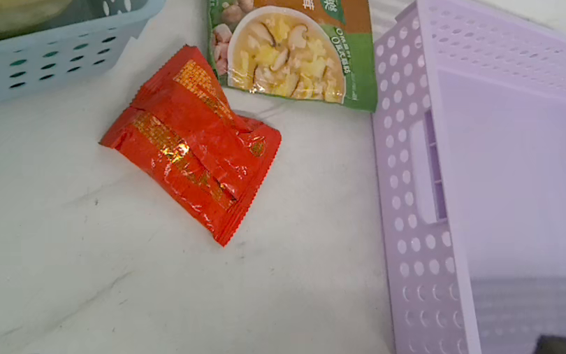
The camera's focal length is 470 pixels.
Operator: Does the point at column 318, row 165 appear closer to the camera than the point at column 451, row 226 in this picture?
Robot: no
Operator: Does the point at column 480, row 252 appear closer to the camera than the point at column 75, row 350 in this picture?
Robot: no
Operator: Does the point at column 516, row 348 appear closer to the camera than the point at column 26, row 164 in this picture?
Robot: no
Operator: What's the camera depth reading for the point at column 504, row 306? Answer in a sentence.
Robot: I'd say 0.431m.
